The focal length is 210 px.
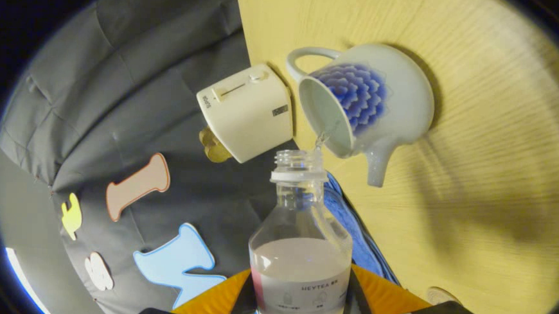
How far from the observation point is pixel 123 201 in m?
0.552

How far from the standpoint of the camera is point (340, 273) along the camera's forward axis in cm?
9.0

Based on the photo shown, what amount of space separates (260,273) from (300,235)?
0.033m

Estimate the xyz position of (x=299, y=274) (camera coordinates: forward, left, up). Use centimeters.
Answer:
(8.7, -0.9, -6.6)

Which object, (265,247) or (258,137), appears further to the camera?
(258,137)

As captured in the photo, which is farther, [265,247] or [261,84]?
[261,84]

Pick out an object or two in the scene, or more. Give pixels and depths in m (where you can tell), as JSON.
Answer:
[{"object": "blue cloth", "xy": [355, 235]}, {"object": "wooden worktop", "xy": [493, 158]}, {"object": "water bottle", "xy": [299, 248]}, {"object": "cream toaster", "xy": [245, 113], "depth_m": 0.353}, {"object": "teapot", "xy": [365, 104]}]

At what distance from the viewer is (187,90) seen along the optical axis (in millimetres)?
481

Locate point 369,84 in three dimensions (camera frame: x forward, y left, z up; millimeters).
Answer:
(101, -49, 48)

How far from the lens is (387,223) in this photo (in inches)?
10.83

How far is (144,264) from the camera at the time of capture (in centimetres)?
48.6

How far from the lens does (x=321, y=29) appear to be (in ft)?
0.563

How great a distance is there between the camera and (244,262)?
491 millimetres

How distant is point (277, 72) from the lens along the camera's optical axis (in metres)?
0.357

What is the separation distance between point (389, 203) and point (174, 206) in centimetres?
56.2

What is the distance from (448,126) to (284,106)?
0.296m

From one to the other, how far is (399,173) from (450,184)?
0.072 m

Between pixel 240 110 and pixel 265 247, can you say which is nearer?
pixel 265 247
